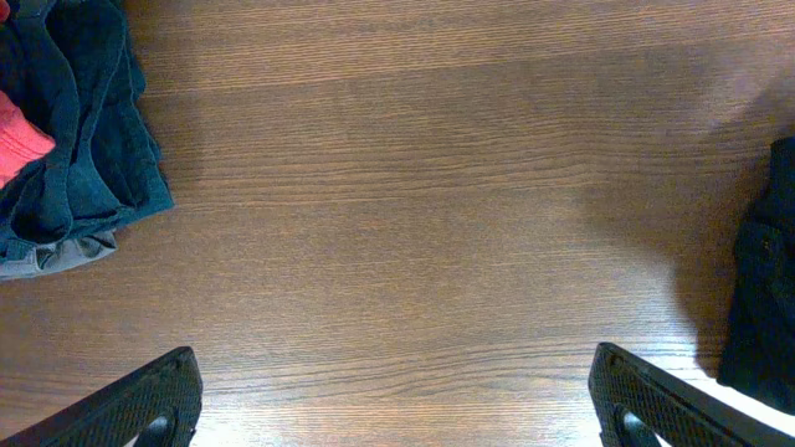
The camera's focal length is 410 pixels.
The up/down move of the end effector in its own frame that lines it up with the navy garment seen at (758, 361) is 16.3 centimetres down.
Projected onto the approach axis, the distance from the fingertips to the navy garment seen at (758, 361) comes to 16.5 centimetres.
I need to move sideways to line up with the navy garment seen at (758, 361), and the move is 28.3 centimetres right.
